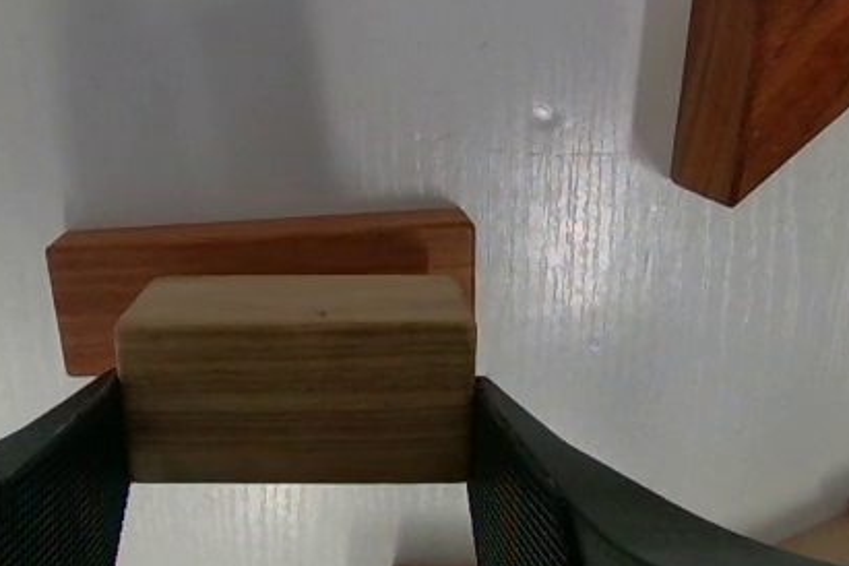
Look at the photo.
Zoomed in at the top of this image and scrolling down, which of the pale tan block at column 296, row 362 or the reddish wedge comes into view first? the reddish wedge
Splitting the photo down the middle, which half would be wrong to throw away if the reddish wedge is needed, right or left? right
Scanning sideways across the image, starting from which edge, left or right, would the reddish-brown bar turn up sooner? left
If this photo were flipped top-to-bottom, which side of the reddish wedge would the pale tan block at column 296, row 362 be on: right or left? left
